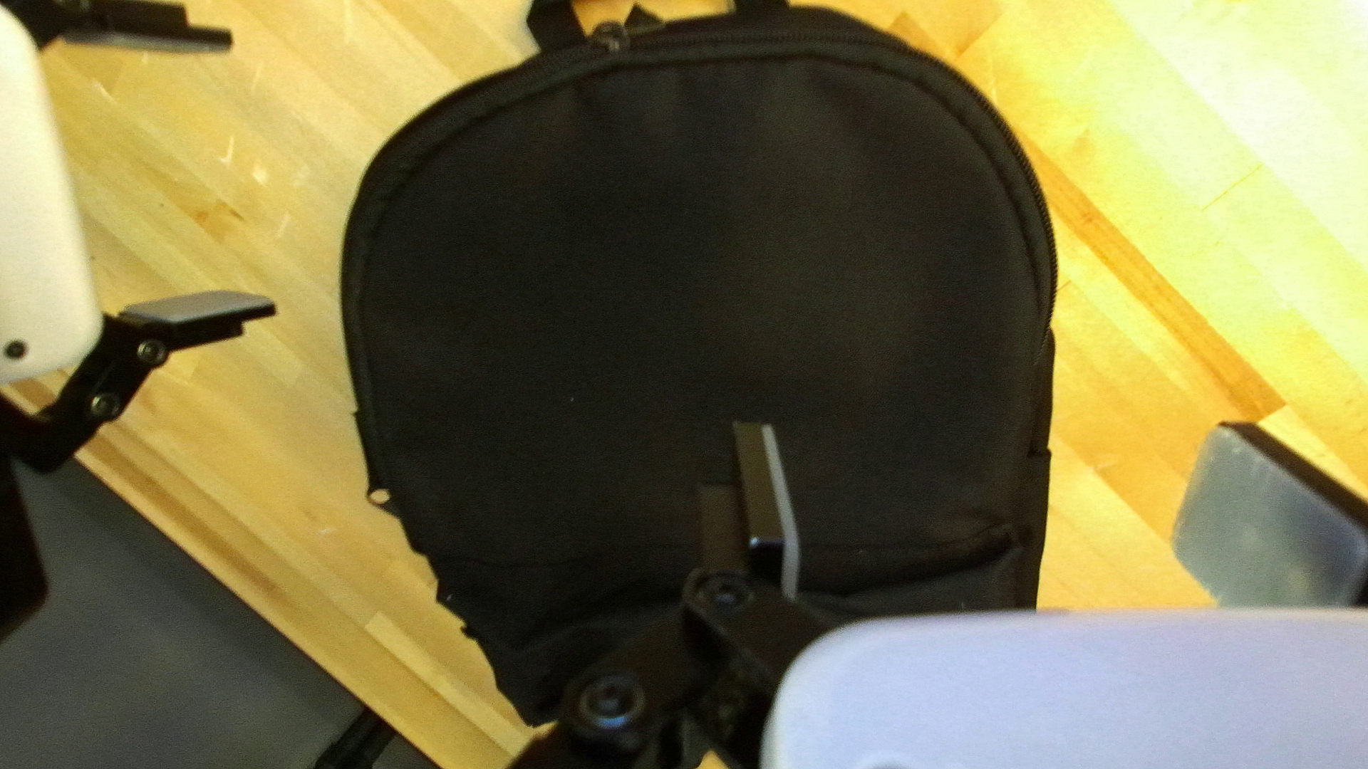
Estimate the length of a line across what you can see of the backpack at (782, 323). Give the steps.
Physical size ~ 30.8 cm
Edges: (358, 425), (1054, 259)
Size in pixels = sqrt((1054 - 358)**2 + (425 - 259)**2) = 716 px
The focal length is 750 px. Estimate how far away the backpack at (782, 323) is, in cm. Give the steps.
Distance from the camera = focal length * physical size / size in pixels = 750 * 30.8 / 716 = 32.3 cm
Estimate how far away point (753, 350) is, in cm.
31.5
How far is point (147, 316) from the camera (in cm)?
25.6
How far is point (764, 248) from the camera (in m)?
0.298
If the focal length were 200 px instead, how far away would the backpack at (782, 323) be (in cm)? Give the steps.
Distance from the camera = focal length * physical size / size in pixels = 200 * 30.8 / 716 = 8.6 cm
